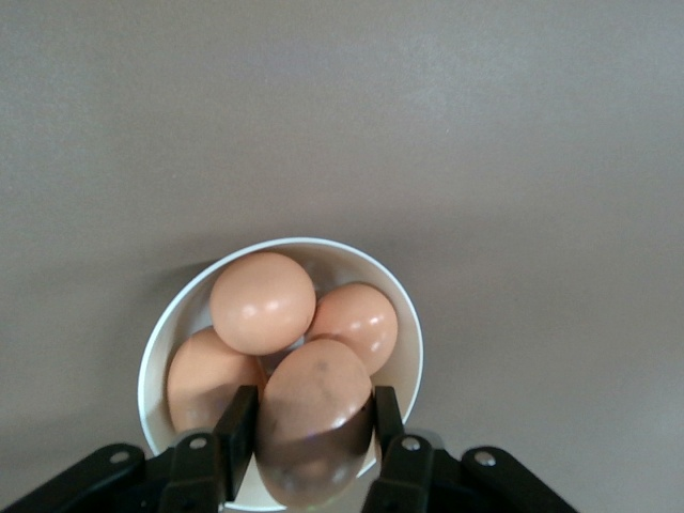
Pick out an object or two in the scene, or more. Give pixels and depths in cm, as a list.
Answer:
- egg [314, 412]: 13.8 cm

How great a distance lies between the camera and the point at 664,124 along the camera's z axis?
0.948 ft

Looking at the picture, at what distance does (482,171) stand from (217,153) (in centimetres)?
14.8

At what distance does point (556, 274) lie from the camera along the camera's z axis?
0.901ft

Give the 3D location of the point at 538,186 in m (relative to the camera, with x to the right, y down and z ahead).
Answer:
(0.121, -0.045, 0.257)

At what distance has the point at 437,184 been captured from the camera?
231mm

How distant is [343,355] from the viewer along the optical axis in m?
0.157

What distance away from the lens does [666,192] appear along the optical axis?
301 millimetres

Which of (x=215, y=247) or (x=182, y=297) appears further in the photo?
(x=215, y=247)

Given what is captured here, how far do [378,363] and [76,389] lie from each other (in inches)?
5.34

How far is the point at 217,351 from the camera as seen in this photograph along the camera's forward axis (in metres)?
0.169

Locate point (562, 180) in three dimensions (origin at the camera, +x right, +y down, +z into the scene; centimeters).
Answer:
(14.0, -5.0, 26.4)

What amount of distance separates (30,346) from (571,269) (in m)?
0.307

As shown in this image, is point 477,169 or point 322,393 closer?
point 322,393

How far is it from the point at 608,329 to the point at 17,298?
1.174ft

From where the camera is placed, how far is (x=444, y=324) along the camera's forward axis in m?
0.248

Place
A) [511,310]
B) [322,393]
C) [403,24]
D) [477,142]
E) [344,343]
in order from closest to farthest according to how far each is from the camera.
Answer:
1. [322,393]
2. [344,343]
3. [403,24]
4. [477,142]
5. [511,310]

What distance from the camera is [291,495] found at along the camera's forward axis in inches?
5.31
